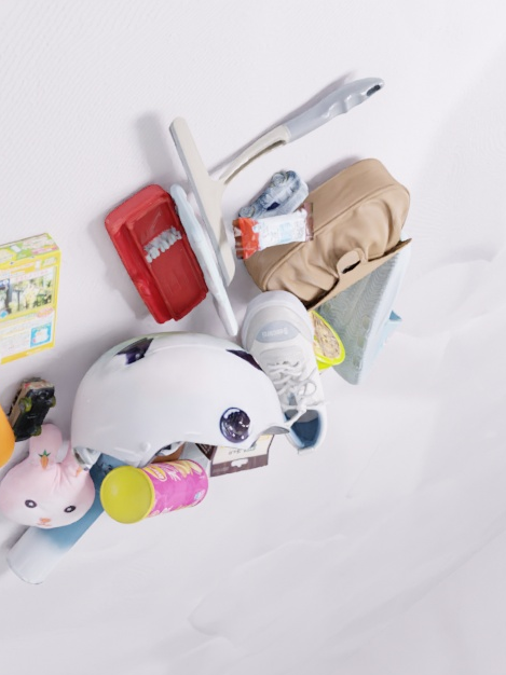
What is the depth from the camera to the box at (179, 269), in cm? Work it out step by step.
Edge pixels: (153, 184), (232, 336)
True span across the line of sight: about 18.3 cm
Span in the image = sqrt((232 - 153)^2 + (336 - 184)^2) = 171 px
Focal length: about 990 px
Distance from the camera = focal length * true span / span in the image = 990 * 18.3 / 171 = 105.9 cm
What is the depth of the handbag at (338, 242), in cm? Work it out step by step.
Edge pixels: (260, 290), (402, 184)
True span across the line of sight: about 21.0 cm
Span in the image = sqrt((402 - 260)^2 + (290 - 184)^2) = 177 px
Distance from the camera = focal length * true span / span in the image = 990 * 21.0 / 177 = 117.5 cm
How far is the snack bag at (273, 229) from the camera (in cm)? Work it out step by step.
Edge pixels: (235, 240), (312, 225)
True span across the line of sight: about 8.5 cm
Span in the image = sqrt((312 - 235)^2 + (240 - 225)^2) = 78 px
Distance from the camera = focal length * true span / span in the image = 990 * 8.5 / 78 = 107.9 cm
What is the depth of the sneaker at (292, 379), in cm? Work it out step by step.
Edge pixels: (276, 290), (300, 450)
True span across the line of sight: about 19.8 cm
Span in the image = sqrt((300 - 276)^2 + (450 - 290)^2) = 162 px
Distance from the camera = focal length * true span / span in the image = 990 * 19.8 / 162 = 121.0 cm
